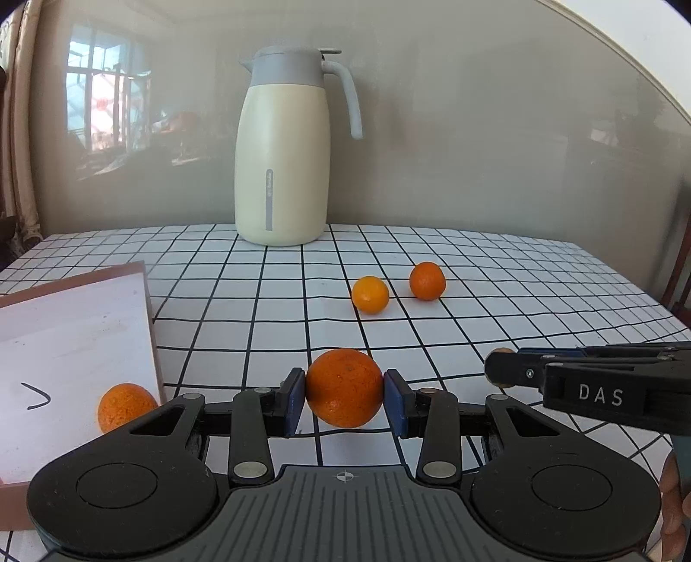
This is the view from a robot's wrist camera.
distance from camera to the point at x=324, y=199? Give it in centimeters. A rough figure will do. about 43 cm
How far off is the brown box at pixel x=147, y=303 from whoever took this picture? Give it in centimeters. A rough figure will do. about 21 cm
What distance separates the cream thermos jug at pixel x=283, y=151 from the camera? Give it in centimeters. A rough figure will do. about 35 cm
